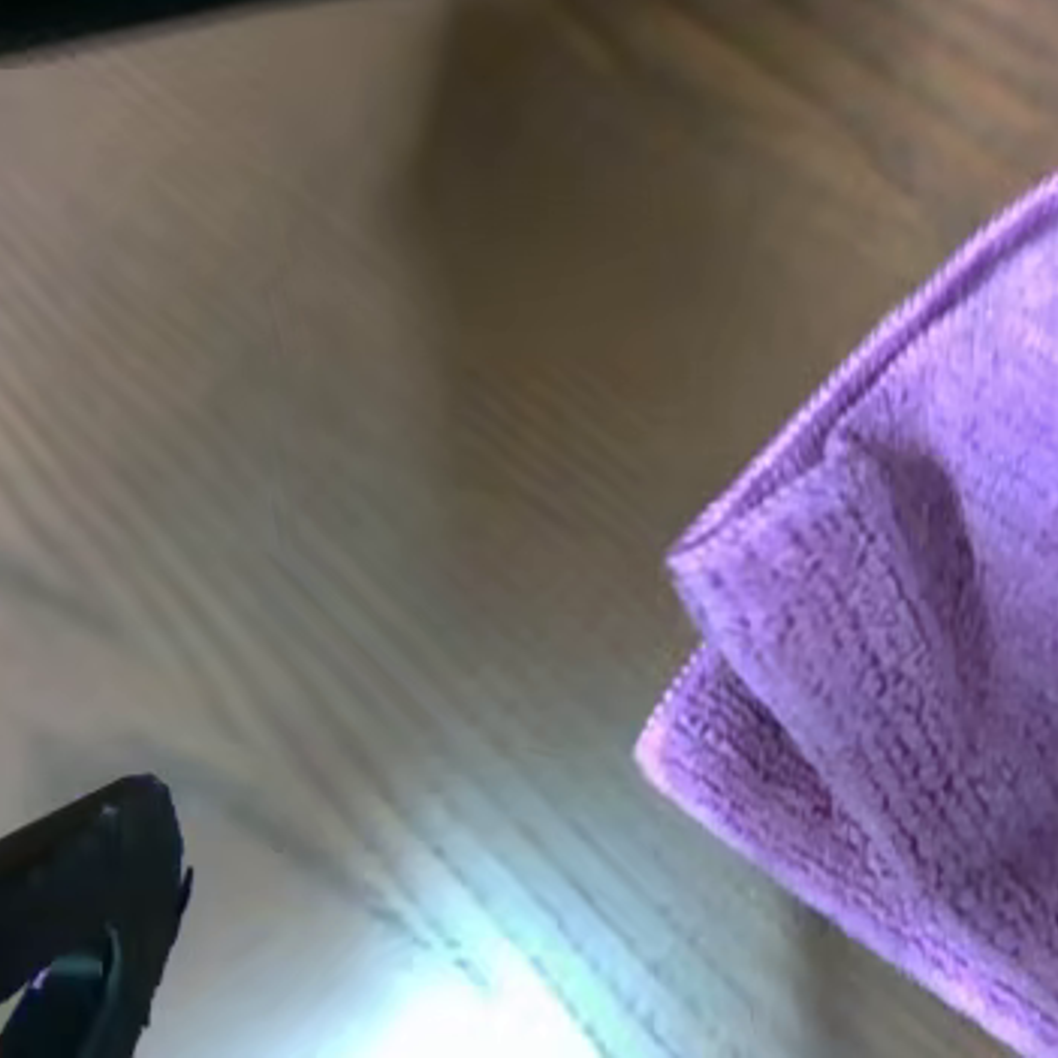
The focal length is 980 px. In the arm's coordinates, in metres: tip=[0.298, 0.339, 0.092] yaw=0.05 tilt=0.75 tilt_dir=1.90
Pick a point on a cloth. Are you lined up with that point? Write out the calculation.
Cloth: at (1011, 556)
Where the gripper would land if lowered vertically: (758, 839)
Gap right in the picture ≈ 0.045 m
Gap up in the picture ≈ 0.049 m
Picture right, in the arm's axes = (cos(yaw), sin(yaw)) = (cos(0.05), sin(0.05)) = (0.999, 0.050)
Picture up, in the arm's axes = (-sin(yaw), cos(yaw)) = (-0.050, 0.999)
Move = gap right × picture right + gap up × picture up = 0.045 × (0.999, 0.050) + 0.049 × (-0.050, 0.999) = (0.043, 0.051) m
Target = tip + move = (0.298, 0.339) + (0.043, 0.051) = (0.341, 0.390) m
Distance to move = √(0.043² + 0.051²) = 0.067 m
Lined up (within 0.02 m)? 0.067 ≥ 0.02, so no
